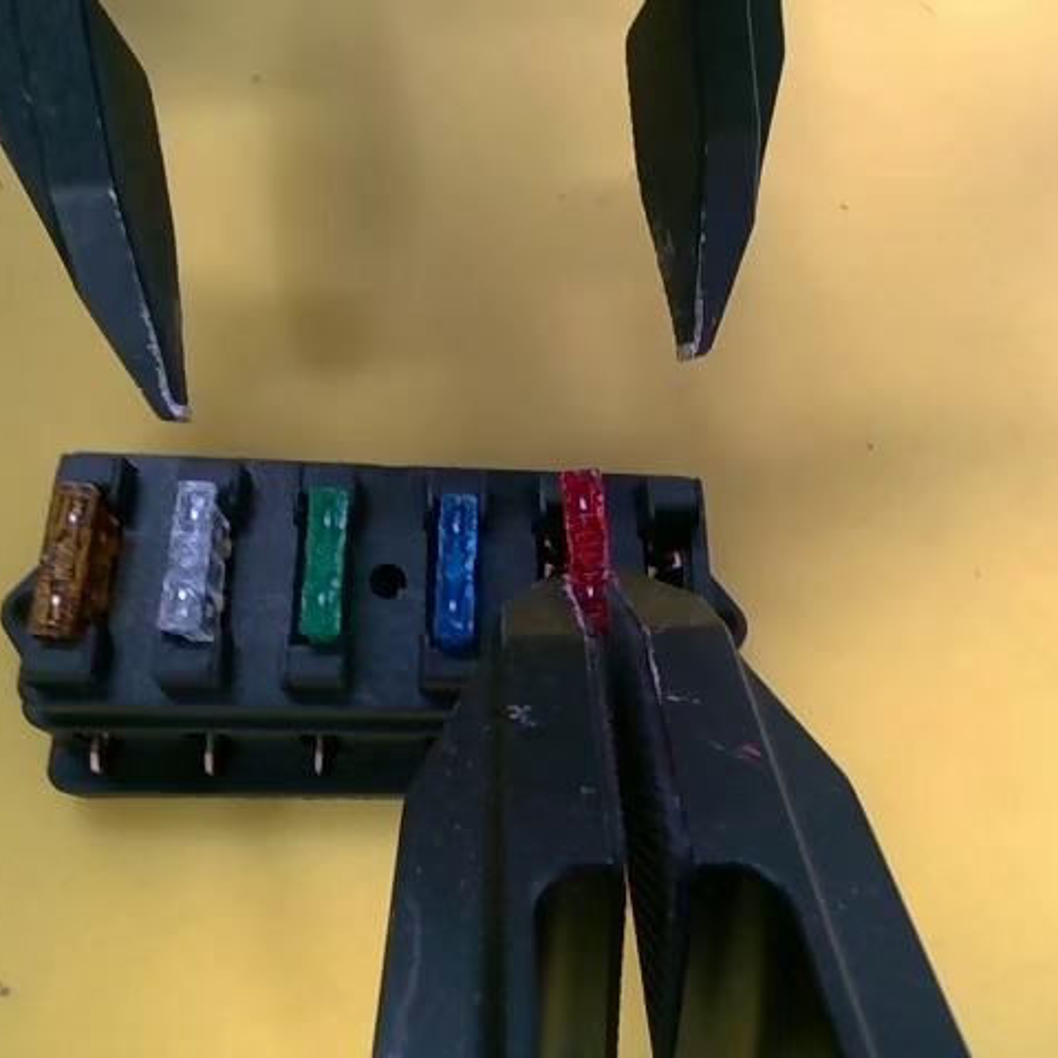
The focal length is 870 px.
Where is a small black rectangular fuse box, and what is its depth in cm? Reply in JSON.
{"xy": [316, 677], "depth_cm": 11.9}
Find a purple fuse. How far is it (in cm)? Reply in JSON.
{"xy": [457, 545], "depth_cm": 12.6}
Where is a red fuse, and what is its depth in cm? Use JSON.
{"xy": [585, 494], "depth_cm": 11.5}
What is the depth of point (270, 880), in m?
0.13
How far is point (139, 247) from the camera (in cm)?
11.6
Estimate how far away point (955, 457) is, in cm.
17.3
